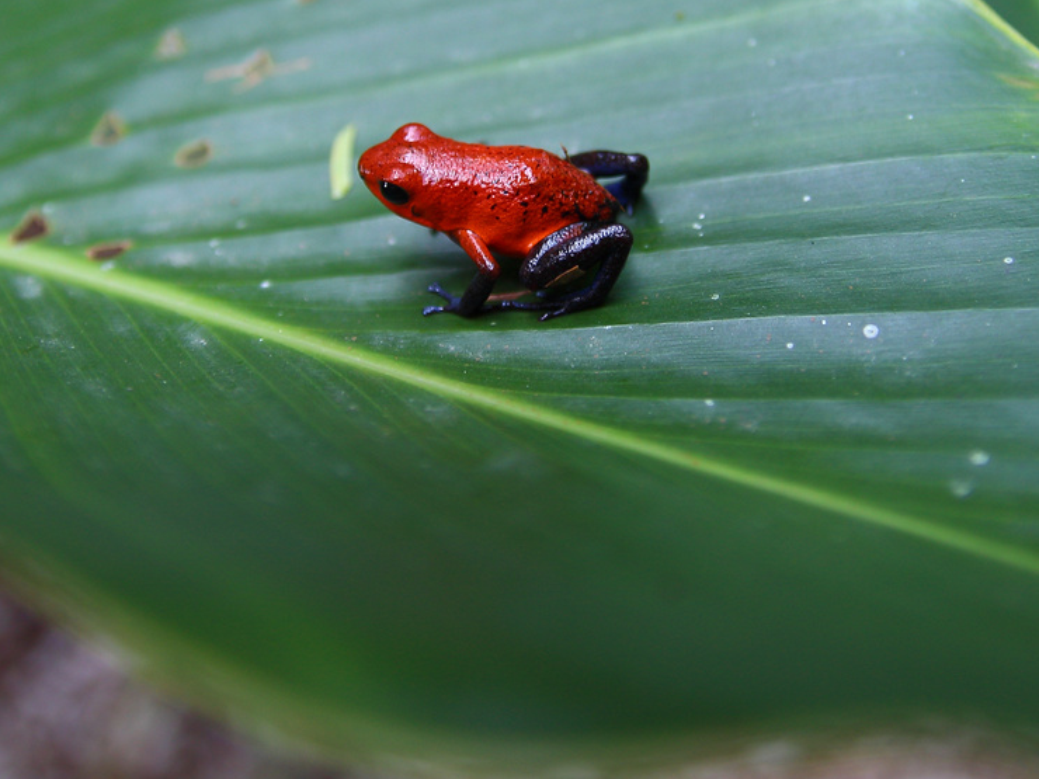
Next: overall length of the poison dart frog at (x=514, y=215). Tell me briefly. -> Judging from the image, the poison dart frog at (x=514, y=215) is about 20mm long.
